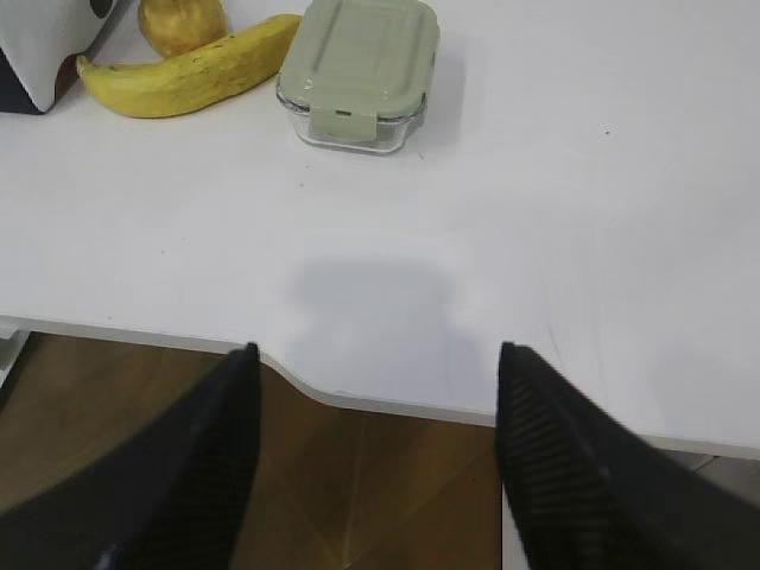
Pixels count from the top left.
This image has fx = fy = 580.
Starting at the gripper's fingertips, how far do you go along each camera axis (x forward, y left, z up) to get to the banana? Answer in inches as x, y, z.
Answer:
(12.4, 5.6, 6.6)
